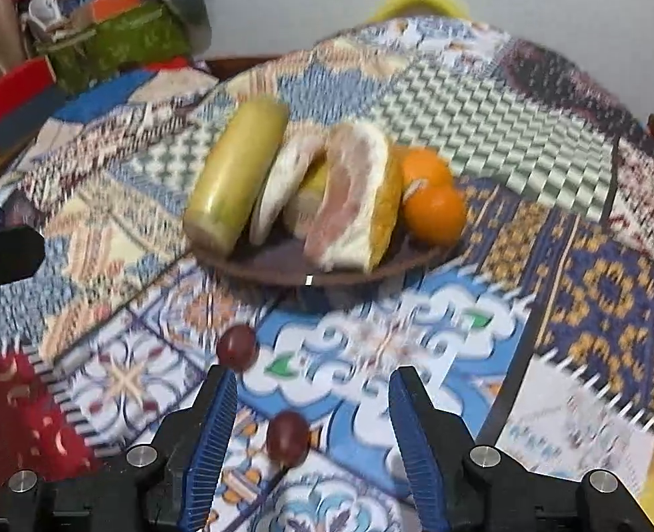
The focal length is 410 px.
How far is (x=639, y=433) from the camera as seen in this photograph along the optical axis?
16.2 centimetres

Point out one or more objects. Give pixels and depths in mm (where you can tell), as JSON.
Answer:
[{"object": "red box", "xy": [15, 90], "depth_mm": 796}, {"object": "dark round plate", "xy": [269, 263]}, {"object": "yellow-green banana", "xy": [239, 177], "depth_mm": 231}]

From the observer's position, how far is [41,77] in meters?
0.851

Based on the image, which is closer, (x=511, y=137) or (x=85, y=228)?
(x=85, y=228)

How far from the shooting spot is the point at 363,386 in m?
0.193

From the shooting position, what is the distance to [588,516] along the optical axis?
5.5cm

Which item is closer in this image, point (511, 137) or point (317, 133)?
point (317, 133)

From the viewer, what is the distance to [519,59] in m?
0.469

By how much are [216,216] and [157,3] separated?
1.616 m

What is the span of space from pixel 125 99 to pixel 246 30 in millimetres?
781

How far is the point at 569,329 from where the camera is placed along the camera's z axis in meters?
0.203

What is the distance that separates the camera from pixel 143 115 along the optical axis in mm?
430

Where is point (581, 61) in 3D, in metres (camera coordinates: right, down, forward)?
(0.849, -0.681, 1.055)

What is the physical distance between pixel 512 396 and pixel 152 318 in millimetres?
206

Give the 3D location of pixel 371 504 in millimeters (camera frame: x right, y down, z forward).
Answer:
(19, 98, 149)

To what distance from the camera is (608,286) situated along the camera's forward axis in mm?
230

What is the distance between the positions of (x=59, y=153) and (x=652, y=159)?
70.5cm

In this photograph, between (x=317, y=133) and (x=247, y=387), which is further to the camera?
(x=317, y=133)
